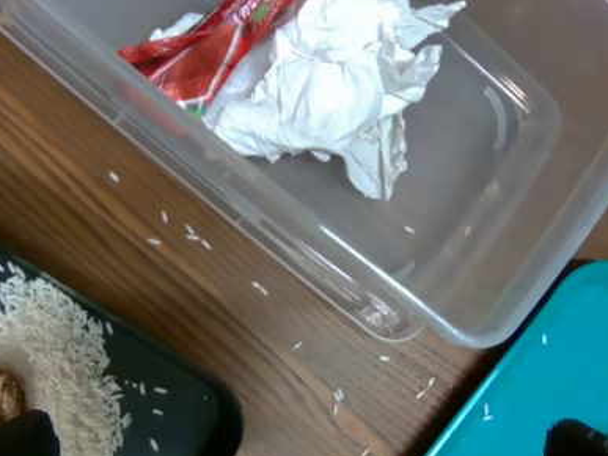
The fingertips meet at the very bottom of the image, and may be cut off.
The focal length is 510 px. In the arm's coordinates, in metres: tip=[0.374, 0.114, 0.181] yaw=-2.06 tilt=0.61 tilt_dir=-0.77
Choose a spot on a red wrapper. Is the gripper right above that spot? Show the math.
Red wrapper: at (216, 30)
Where the gripper would land: (232, 364)
Offset right in the image: about -0.017 m
Offset up in the image: about 0.157 m
Image right, in the arm's axes = (cos(yaw), sin(yaw)) = (cos(-2.06), sin(-2.06)) = (-0.470, -0.883)
Image up, in the arm's axes = (-sin(yaw), cos(yaw)) = (0.883, -0.470)
Move = offset right * image right + offset up * image up = -0.017 * (-0.470, -0.883) + 0.157 * (0.883, -0.470) = (0.147, -0.059) m
Target = tip + move = (0.374, 0.114) + (0.147, -0.059) = (0.521, 0.055) m
Length of the move = sqrt(0.147^2 + (-0.059)^2) = 0.158 m
Lined up (within 0.02 m)? 0.158 >= 0.02, so no
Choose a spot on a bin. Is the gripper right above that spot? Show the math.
Bin: at (522, 180)
Where the gripper would land: (232, 364)
Offset right in the image: about 0.171 m
Offset up in the image: about 0.110 m
Image right, in the arm's axes = (cos(yaw), sin(yaw)) = (cos(-2.06), sin(-2.06)) = (-0.470, -0.883)
Image up, in the arm's axes = (-sin(yaw), cos(yaw)) = (0.883, -0.470)
Move = offset right * image right + offset up * image up = 0.171 * (-0.470, -0.883) + 0.110 * (0.883, -0.470) = (0.017, -0.203) m
Target = tip + move = (0.374, 0.114) + (0.017, -0.203) = (0.391, -0.089) m
Length of the move = sqrt(0.017^2 + (-0.203)^2) = 0.204 m
Lined up (within 0.02 m)? 0.204 >= 0.02, so no
